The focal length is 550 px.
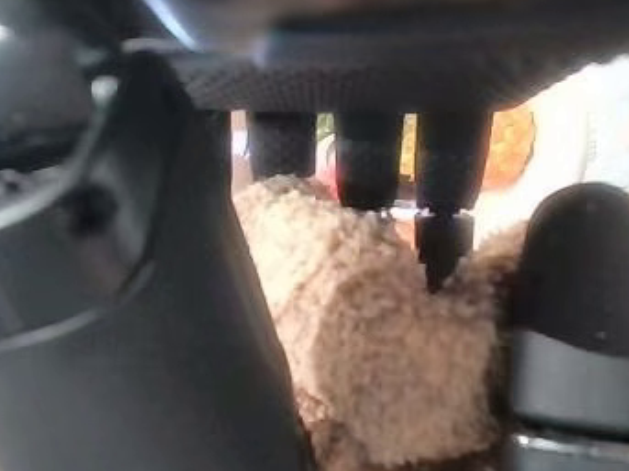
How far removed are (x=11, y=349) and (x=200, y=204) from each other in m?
0.02

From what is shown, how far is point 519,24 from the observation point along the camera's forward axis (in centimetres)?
5.5

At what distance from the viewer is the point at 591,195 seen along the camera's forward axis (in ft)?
0.28

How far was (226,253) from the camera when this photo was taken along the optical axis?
62 mm

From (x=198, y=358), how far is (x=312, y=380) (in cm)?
3.3

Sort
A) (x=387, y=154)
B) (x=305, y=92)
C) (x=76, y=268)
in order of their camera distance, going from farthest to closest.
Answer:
1. (x=387, y=154)
2. (x=305, y=92)
3. (x=76, y=268)

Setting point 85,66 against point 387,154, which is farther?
point 387,154

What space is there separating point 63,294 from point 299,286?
4.6 cm

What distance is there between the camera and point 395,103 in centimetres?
7.8

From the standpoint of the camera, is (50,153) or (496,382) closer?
(50,153)

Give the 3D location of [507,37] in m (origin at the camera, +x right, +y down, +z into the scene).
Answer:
(0.020, -0.020, 0.057)

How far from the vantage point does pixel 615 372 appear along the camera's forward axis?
77 mm

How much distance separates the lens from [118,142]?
49 millimetres

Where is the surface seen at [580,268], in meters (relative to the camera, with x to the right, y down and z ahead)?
(0.038, 0.005, 0.080)

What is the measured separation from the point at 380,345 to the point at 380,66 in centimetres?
4.3

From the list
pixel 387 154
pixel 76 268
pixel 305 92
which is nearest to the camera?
pixel 76 268

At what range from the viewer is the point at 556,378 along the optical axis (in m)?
0.08

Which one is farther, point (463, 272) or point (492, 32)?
point (463, 272)

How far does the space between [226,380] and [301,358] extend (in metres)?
0.03

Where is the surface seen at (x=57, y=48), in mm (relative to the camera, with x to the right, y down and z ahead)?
(-23, -16, 49)

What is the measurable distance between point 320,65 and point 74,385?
0.140ft

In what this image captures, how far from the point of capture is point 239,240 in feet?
0.21

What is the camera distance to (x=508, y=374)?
82 mm
